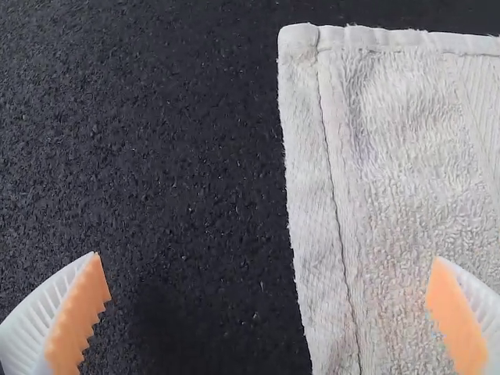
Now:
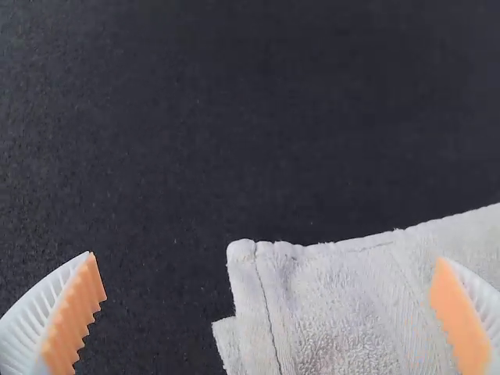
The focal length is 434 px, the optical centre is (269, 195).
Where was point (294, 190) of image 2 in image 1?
out of view
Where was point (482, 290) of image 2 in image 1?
on the gripper
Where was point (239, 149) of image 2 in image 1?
out of view
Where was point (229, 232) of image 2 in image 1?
out of view
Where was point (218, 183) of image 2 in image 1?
out of view
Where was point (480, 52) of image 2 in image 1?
out of view
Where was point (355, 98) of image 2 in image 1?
out of view
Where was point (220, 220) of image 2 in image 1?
out of view
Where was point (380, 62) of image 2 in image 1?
out of view
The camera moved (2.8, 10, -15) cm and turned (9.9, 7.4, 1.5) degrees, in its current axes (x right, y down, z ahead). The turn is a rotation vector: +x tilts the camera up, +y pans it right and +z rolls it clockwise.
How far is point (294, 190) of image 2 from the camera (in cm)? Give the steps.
Match in image 1: out of view, so can't triangulate
Depth by eye ≈ 23.7 cm
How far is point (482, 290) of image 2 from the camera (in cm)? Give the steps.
Match in image 1: it moves with the camera, so can't triangulate
Depth by eye ≈ 10.2 cm
